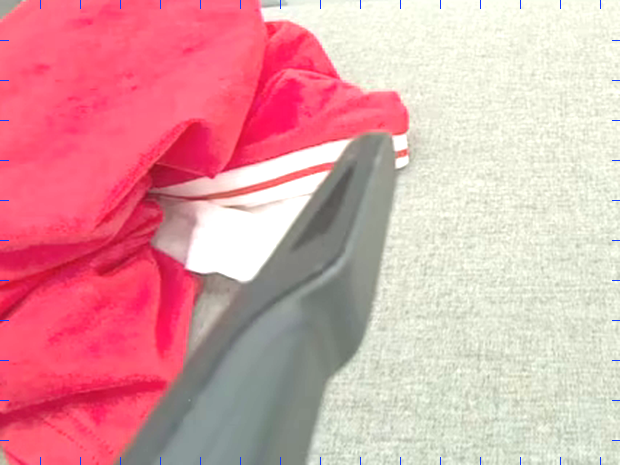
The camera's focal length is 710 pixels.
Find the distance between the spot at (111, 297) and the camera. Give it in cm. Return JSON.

{"estimate_cm": 27.3}

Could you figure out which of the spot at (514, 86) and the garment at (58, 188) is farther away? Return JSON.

{"estimate": "spot at (514, 86)"}

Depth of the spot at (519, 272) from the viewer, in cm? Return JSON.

{"estimate_cm": 26.3}

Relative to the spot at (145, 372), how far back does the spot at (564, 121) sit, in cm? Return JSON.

{"estimate_cm": 4.8}

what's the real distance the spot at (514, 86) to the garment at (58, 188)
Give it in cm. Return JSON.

{"estimate_cm": 20.5}

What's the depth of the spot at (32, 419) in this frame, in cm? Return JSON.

{"estimate_cm": 27.5}

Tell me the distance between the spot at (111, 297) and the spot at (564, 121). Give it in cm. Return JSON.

{"estimate_cm": 19.7}

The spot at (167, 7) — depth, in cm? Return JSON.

{"estimate_cm": 31.0}

